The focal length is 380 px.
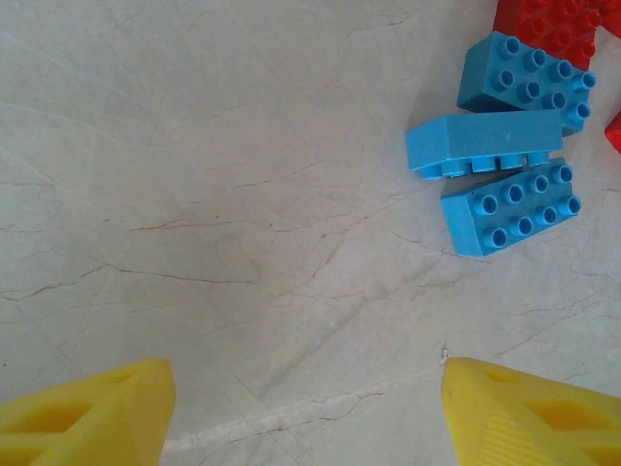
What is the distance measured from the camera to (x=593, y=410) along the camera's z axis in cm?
6.5

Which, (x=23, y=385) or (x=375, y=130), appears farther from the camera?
(x=375, y=130)

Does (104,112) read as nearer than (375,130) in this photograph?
Yes

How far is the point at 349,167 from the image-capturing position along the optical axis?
179mm

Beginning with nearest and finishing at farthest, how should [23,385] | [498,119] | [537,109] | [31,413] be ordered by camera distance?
[31,413] < [23,385] < [498,119] < [537,109]

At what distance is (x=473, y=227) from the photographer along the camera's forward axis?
177 mm

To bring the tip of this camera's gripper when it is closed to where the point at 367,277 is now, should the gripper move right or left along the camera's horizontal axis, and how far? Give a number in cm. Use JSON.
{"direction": "right", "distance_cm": 2.9}

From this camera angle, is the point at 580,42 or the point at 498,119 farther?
the point at 580,42

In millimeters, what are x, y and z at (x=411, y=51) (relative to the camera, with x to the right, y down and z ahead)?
(53, -91, 188)

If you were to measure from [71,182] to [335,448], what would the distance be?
0.163 metres

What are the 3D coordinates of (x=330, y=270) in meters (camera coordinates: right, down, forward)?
(0.012, 0.017, 0.177)

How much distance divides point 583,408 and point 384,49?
169mm

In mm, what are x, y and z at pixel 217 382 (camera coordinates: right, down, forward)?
(-37, 64, 162)

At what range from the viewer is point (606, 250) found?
22.4 centimetres

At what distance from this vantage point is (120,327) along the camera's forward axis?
152 mm

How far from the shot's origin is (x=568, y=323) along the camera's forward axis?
21.6cm

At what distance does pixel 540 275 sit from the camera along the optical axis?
210 mm

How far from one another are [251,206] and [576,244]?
0.617 ft

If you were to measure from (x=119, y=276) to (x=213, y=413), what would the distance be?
0.070m

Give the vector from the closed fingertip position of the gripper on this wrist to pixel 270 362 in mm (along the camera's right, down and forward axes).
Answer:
(-16, 22, 76)

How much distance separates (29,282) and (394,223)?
156 mm

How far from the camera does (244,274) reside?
0.166 metres

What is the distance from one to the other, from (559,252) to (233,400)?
192 millimetres

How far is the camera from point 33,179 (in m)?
0.144

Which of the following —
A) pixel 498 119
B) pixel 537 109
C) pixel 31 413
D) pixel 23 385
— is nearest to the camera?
pixel 31 413

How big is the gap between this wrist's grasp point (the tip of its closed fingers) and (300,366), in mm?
83

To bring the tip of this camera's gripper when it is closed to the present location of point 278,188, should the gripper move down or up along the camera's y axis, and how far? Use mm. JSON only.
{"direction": "up", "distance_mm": 55}
